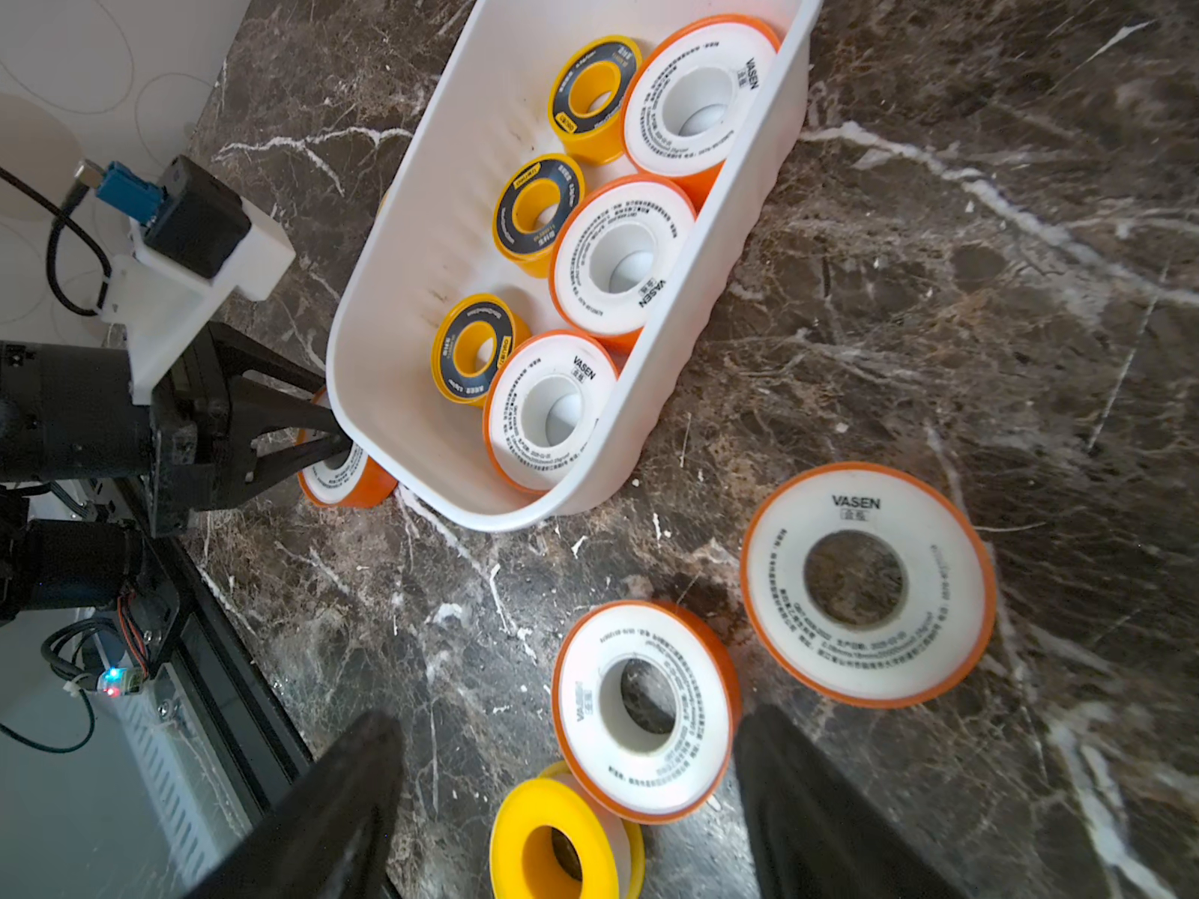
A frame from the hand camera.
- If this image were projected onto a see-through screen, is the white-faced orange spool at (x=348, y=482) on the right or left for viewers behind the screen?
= right
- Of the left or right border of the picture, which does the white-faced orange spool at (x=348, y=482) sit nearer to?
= left
